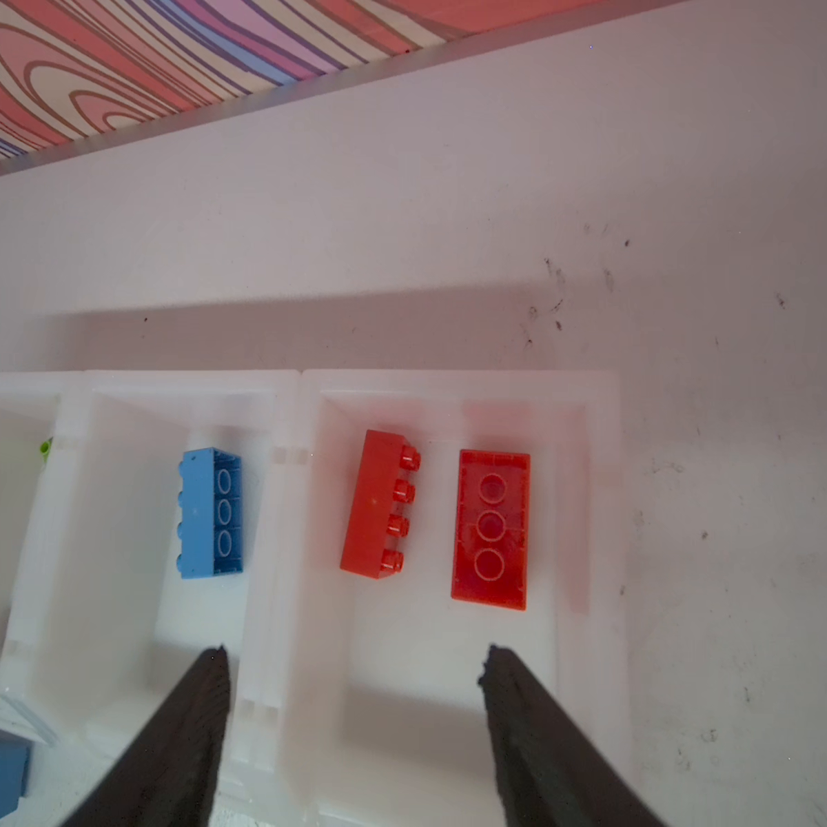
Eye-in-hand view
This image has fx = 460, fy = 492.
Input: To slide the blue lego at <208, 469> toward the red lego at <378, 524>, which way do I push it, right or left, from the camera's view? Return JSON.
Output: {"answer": "right"}
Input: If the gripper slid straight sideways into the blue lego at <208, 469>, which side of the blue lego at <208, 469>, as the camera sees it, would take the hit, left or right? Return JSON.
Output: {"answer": "right"}
